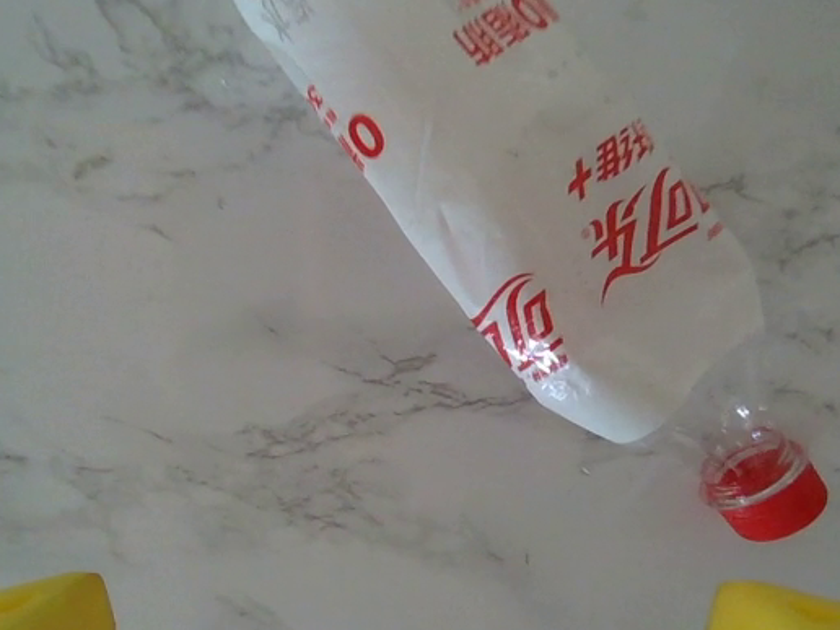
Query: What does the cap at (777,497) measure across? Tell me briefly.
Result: My estimate is 2.7 centimeters.
